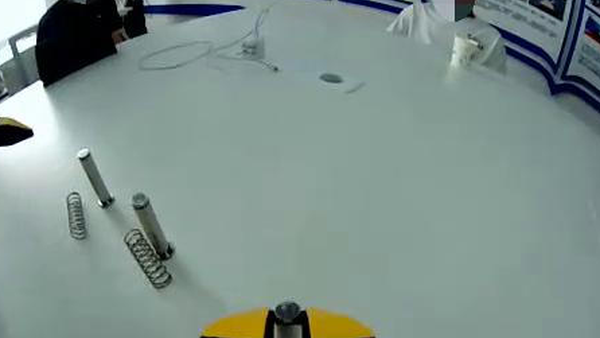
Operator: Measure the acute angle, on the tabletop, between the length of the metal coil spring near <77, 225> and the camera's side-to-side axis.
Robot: About 50 degrees
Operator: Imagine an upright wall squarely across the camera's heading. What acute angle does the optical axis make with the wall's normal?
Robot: About 40 degrees
